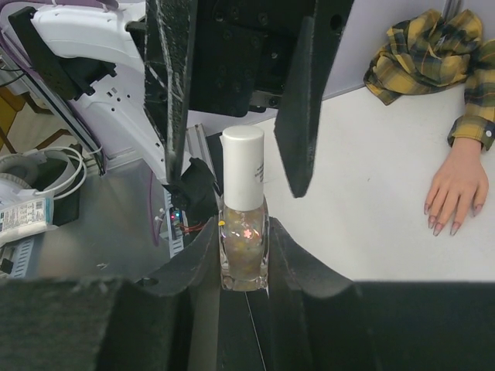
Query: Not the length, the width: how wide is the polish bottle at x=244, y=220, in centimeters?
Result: roughly 1.9 cm
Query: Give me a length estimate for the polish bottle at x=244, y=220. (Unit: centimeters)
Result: roughly 6.7 cm
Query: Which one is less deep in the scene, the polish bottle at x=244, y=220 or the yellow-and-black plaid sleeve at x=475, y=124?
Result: the polish bottle
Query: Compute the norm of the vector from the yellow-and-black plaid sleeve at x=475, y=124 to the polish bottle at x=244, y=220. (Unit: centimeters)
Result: roughly 67.0 cm
